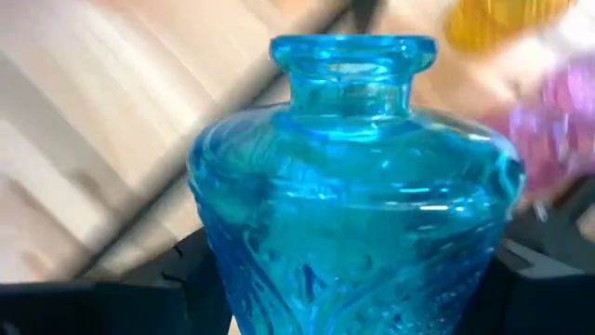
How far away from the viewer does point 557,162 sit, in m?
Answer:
Roughly 0.278 m.
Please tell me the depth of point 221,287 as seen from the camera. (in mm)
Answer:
Roughly 74 mm.
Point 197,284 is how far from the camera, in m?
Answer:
Roughly 0.063 m.
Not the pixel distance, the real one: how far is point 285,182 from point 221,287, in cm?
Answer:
Roughly 3.3 cm.
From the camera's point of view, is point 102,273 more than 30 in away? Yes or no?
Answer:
No.
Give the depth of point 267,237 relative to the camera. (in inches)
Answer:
Roughly 2.4 in.
